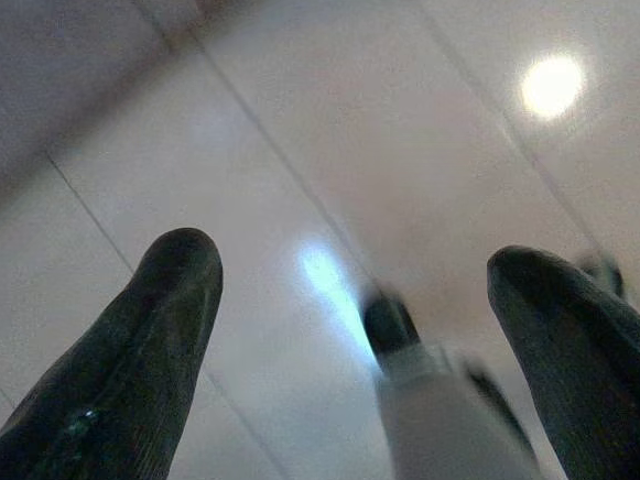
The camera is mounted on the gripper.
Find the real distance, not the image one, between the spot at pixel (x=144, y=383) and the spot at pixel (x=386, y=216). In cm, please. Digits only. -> 59.8
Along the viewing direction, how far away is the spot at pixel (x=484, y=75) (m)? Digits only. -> 0.640
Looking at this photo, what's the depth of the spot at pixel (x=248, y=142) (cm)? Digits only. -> 67.0
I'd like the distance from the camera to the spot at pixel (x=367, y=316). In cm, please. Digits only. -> 64.1
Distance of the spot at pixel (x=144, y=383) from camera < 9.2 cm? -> Yes.
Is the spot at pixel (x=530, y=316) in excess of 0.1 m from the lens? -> No.
